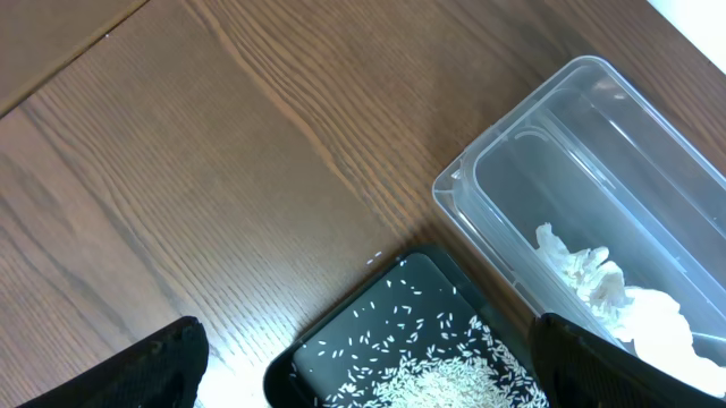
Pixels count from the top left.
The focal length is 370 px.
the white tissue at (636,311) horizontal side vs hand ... right
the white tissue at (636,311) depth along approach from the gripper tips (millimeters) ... 159
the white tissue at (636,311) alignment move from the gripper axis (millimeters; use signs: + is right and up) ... (222, -136)
